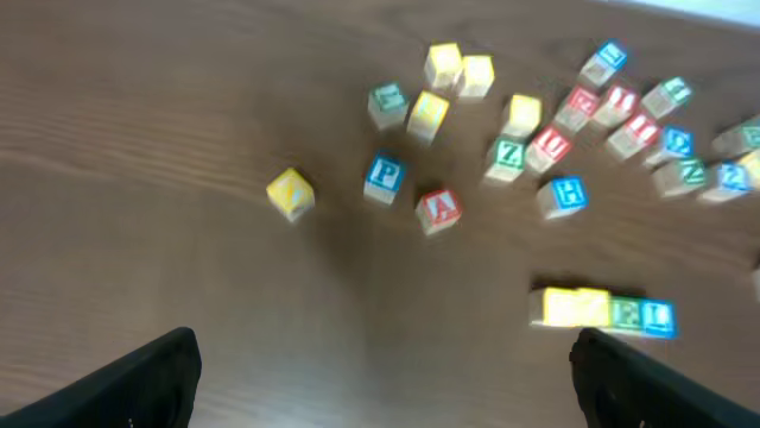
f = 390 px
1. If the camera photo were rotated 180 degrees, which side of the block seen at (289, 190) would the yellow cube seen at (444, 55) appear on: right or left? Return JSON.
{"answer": "left"}
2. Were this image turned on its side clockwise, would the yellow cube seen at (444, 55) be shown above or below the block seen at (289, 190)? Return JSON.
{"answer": "below"}
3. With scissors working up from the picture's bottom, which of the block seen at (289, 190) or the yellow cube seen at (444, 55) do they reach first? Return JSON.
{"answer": "the block"}
